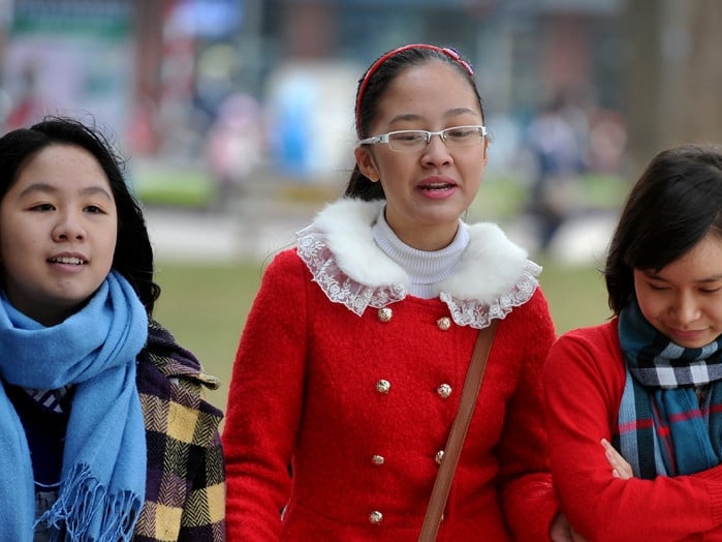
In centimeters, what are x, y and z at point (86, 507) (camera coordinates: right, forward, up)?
(-49, 495, -42)

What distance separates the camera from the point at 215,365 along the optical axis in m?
15.4

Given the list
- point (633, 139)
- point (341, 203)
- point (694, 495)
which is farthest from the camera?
point (633, 139)

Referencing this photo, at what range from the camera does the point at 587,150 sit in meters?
54.0

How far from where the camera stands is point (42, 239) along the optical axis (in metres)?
5.17

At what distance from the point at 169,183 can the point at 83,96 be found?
11891 mm

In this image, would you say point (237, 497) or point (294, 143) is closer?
point (237, 497)

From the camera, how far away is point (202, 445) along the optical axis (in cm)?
541

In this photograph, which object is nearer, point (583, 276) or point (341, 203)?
point (341, 203)

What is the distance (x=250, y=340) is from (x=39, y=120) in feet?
2.22

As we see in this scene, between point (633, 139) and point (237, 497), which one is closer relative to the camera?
point (237, 497)

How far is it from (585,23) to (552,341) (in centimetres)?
6334

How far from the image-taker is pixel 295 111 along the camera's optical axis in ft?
143

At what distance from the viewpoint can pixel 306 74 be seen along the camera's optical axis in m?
43.7

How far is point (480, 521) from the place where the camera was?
5902mm

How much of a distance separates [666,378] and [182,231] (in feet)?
95.3

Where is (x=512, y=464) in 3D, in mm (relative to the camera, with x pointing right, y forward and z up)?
(330, 5971, -420)

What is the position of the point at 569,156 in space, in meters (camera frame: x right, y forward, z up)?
(2.48, 32.64, 1.36)

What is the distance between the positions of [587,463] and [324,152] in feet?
127

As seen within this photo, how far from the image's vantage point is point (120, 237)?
5534 mm

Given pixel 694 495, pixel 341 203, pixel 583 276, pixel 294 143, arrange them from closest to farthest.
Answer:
pixel 694 495 → pixel 341 203 → pixel 583 276 → pixel 294 143

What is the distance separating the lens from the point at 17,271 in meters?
5.22

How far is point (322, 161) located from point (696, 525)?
38.4m
